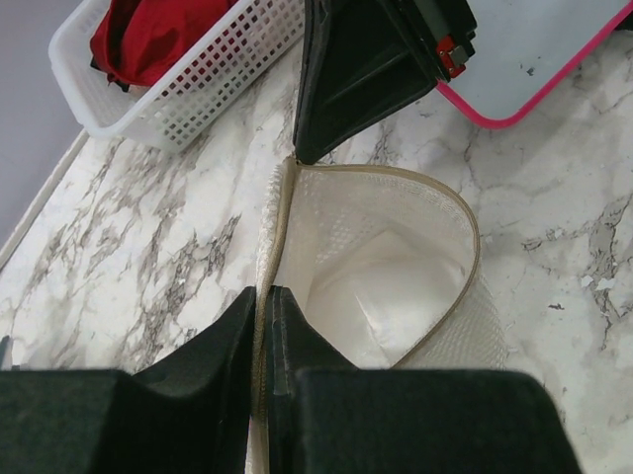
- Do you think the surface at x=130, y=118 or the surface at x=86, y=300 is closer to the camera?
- The surface at x=130, y=118
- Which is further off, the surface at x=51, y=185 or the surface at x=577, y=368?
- The surface at x=51, y=185
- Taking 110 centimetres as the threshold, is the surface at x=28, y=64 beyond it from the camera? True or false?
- False
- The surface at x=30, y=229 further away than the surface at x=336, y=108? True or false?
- True
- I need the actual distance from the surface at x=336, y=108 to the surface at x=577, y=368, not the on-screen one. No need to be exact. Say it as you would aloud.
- Twenty-two centimetres
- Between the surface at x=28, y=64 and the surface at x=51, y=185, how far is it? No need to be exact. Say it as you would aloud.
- Sixteen centimetres
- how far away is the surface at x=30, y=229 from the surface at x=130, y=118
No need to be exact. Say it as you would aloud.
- Thirty-one centimetres
